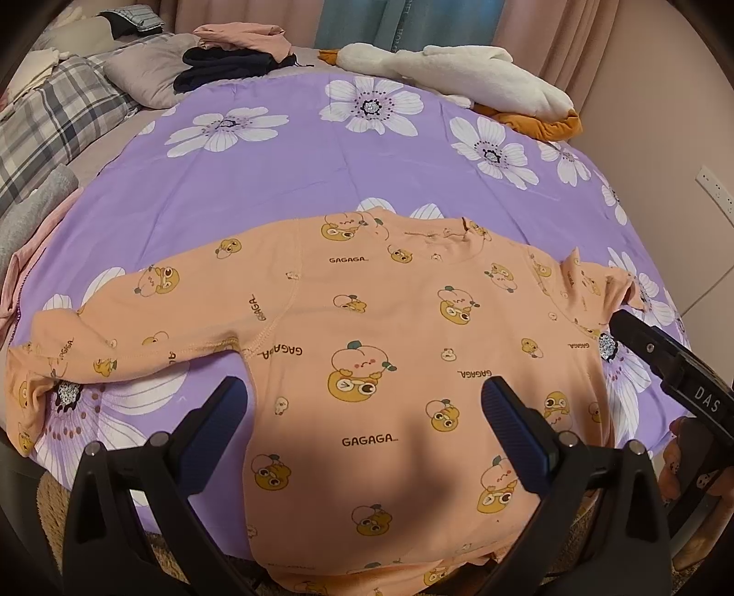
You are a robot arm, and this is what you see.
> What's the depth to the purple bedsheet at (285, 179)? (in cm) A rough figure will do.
33 cm
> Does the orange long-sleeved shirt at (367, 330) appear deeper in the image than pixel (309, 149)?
no
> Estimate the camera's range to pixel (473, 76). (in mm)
524 mm
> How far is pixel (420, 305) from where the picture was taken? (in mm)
240 mm
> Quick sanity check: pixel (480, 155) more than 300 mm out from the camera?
yes
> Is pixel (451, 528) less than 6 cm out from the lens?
no
